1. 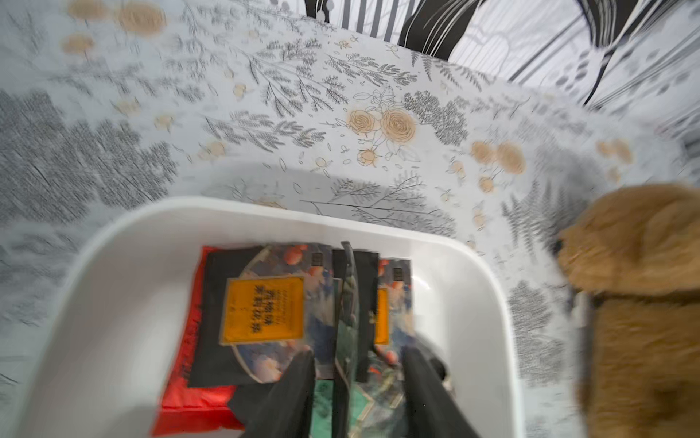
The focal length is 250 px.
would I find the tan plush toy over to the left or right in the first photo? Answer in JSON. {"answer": "right"}
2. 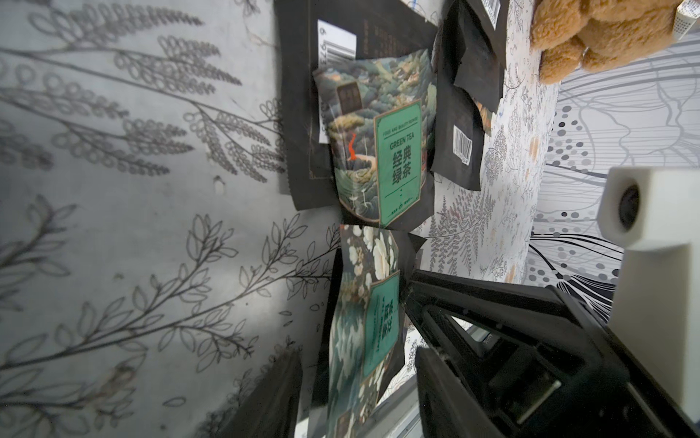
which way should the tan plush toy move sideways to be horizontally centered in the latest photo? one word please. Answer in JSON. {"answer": "left"}
